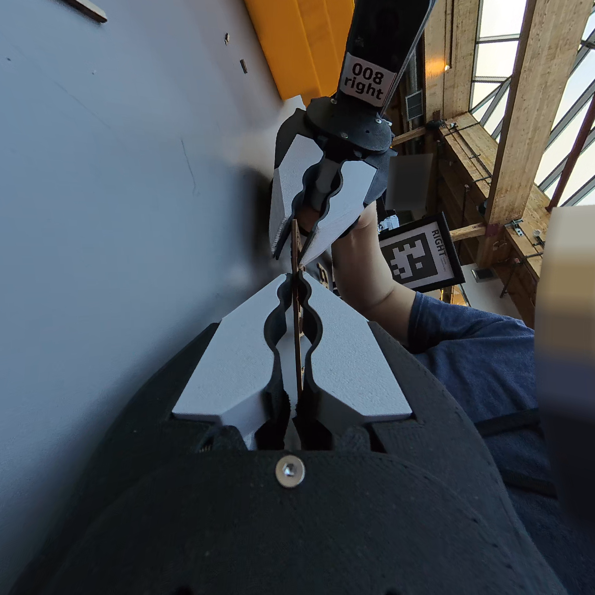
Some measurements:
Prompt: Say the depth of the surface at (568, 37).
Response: 2750 millimeters

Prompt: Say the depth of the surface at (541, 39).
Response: 2782 millimeters

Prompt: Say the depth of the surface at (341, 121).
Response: 196 millimeters

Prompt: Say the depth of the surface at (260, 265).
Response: 178 millimeters

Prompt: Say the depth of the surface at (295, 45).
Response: 271 millimeters

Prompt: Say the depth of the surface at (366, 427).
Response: 62 millimeters

